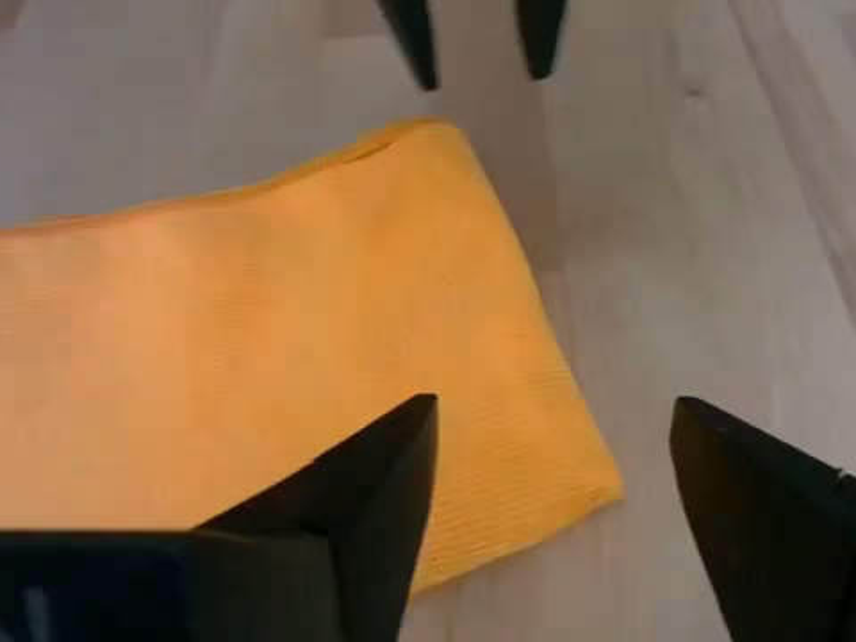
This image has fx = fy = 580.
Along the gripper's pointing direction, the orange cloth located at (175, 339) lies ahead of the fingertips by 76 mm.
The side of the gripper that the orange cloth is on is the left.
